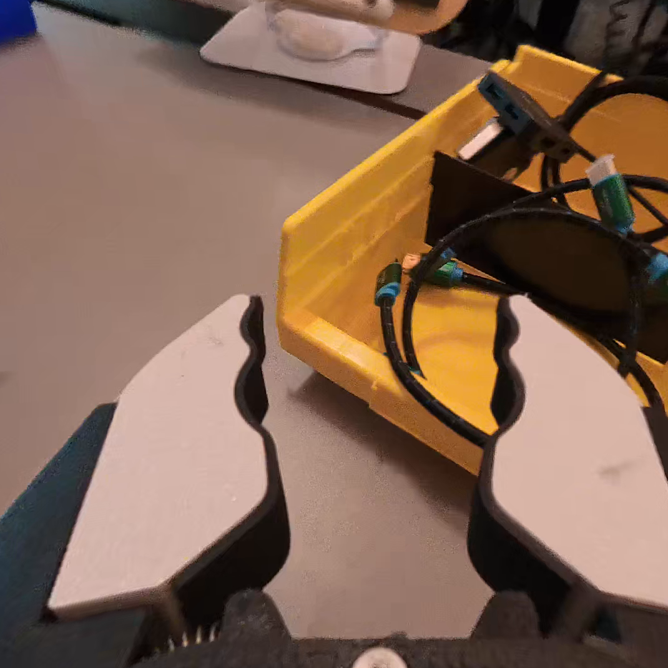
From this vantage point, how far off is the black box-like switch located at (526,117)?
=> 28.0 cm
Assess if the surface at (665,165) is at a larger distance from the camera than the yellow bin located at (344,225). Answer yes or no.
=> yes
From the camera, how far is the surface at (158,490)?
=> 7.7 cm
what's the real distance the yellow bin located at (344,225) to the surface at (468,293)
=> 12.0 cm
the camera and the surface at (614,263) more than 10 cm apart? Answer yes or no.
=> yes
